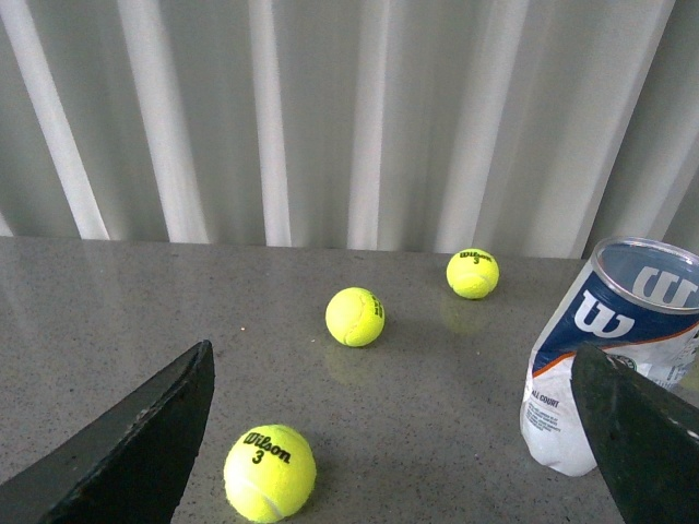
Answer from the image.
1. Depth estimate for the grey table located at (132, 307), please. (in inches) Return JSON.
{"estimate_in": 21.7}
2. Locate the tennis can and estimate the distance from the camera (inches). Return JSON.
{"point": [599, 318], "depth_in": 11.4}
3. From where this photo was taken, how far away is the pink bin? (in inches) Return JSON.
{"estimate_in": null}
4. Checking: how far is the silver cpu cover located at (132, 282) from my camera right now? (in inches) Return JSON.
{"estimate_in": null}
